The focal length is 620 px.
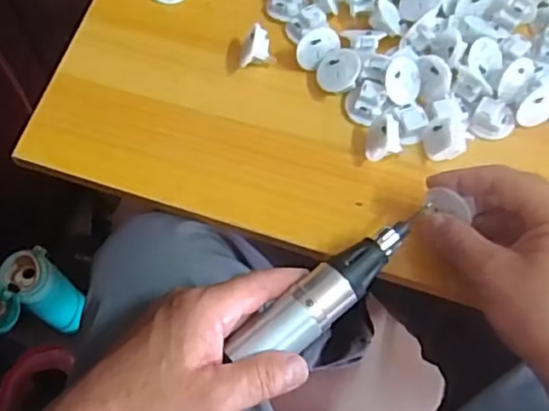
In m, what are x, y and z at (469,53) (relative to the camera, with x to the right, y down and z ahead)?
(0.136, -0.107, 0.453)

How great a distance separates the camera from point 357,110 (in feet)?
1.477

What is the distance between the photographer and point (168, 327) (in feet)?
1.067

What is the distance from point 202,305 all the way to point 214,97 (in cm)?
18.5

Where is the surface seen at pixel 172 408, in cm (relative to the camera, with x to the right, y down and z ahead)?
(-5.2, 10.2, 30.6)

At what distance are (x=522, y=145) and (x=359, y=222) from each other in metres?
0.127

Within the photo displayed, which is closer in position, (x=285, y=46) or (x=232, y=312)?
(x=232, y=312)

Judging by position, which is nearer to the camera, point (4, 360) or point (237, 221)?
point (237, 221)

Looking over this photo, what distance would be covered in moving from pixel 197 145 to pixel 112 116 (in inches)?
2.68

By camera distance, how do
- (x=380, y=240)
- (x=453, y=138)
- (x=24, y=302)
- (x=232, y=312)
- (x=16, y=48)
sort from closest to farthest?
1. (x=232, y=312)
2. (x=380, y=240)
3. (x=453, y=138)
4. (x=16, y=48)
5. (x=24, y=302)

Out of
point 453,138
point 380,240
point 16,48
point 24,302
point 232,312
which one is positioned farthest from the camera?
point 24,302

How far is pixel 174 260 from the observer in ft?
1.331

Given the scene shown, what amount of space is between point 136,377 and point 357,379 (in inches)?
23.42

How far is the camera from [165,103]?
18.01 inches

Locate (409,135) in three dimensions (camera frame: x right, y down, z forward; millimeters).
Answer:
(94, -49, 447)

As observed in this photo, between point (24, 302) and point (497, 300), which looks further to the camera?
point (24, 302)

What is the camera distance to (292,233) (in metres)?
0.422

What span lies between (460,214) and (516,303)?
7.0 centimetres

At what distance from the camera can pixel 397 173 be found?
0.441 m

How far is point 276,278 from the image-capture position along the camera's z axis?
14.59 inches

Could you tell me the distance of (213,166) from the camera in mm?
437

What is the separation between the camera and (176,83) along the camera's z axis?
1.520ft

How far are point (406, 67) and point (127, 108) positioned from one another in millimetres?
203
